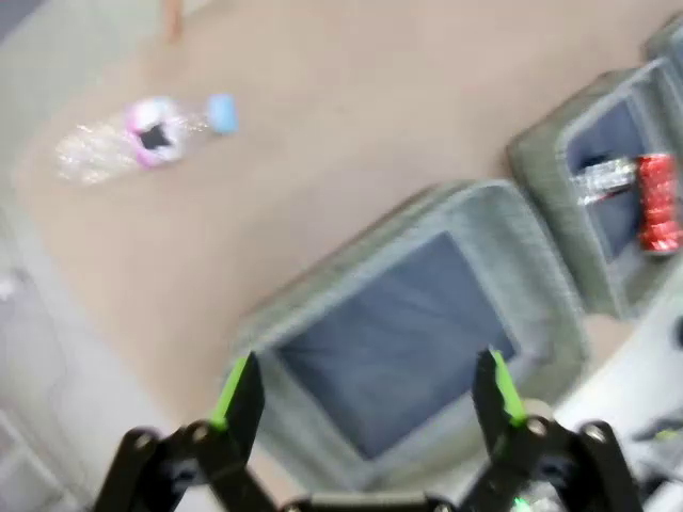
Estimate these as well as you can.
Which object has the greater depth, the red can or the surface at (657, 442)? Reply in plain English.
Out of the red can and the surface at (657, 442), the one further from the camera is the surface at (657, 442).
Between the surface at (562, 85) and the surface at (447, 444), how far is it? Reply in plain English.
The distance from the surface at (447, 444) to the surface at (562, 85) is 0.429 m.
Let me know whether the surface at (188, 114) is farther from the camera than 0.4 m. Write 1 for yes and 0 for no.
0
